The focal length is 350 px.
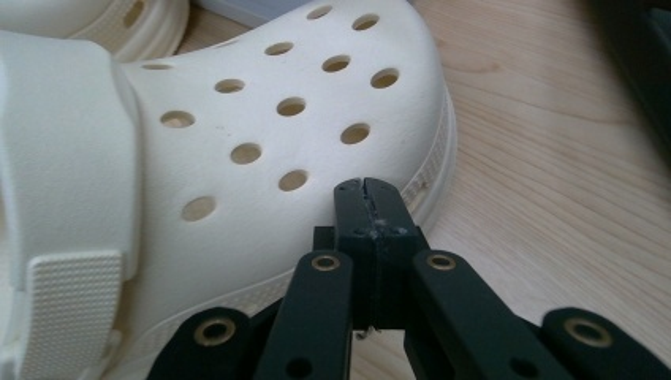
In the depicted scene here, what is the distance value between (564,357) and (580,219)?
0.116 meters

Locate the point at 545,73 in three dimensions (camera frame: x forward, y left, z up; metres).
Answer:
(0.176, -0.109, 0.060)

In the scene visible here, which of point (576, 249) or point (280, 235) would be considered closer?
point (280, 235)

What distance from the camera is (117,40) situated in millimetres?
193

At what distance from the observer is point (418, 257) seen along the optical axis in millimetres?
75

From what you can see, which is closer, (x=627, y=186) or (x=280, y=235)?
(x=280, y=235)

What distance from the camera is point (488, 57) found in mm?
186

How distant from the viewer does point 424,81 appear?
14.8cm

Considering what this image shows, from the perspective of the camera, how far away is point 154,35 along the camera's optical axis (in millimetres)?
207

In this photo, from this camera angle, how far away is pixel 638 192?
14.6cm

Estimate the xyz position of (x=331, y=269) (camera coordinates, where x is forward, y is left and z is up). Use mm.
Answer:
(70, 1, -16)

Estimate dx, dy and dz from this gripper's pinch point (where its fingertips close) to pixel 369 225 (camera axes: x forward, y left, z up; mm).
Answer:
(-30, 0, -2)

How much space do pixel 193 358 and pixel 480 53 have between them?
19.7 cm

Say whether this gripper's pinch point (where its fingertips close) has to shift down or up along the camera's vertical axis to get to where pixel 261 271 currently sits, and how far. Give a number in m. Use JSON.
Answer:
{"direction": "down", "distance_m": 0.021}

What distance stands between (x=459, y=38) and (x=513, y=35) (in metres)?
0.029

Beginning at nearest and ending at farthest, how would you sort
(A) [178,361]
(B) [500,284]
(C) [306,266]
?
(A) [178,361] → (C) [306,266] → (B) [500,284]

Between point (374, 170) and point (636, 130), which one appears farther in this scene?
point (636, 130)

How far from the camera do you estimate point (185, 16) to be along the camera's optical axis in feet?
0.734

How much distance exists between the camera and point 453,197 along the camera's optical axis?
0.517ft

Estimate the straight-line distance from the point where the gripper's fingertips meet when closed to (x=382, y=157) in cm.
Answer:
2.7

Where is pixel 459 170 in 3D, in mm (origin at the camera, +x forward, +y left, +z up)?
(162, -59, 9)

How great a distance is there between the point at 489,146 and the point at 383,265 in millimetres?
114

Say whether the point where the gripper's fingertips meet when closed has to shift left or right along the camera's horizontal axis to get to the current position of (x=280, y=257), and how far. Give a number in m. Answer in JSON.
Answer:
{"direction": "left", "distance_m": 0.027}

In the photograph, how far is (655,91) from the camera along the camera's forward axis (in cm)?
14.7

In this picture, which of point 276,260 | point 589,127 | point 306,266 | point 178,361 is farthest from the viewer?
point 589,127

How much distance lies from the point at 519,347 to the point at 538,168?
130 mm

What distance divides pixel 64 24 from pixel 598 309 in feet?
0.894
